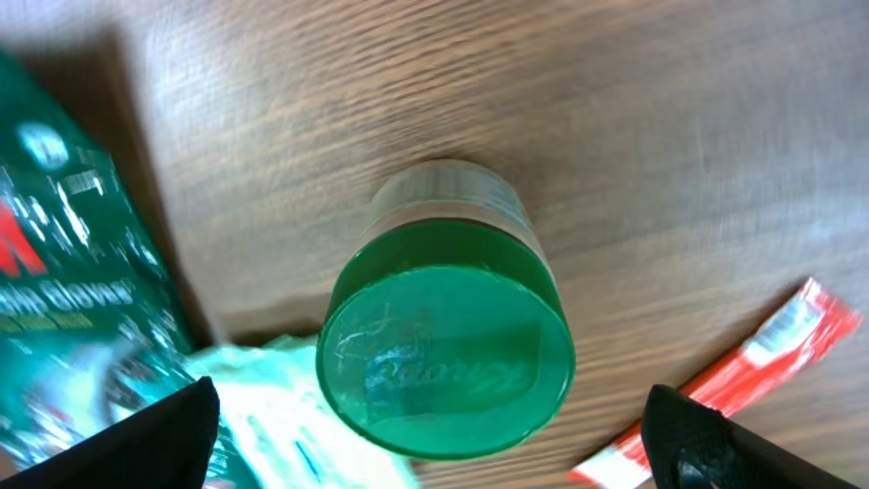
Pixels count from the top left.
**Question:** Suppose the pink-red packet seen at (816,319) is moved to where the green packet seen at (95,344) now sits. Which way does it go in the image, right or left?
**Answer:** left

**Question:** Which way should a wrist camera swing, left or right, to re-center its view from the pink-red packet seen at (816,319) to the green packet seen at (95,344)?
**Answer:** left

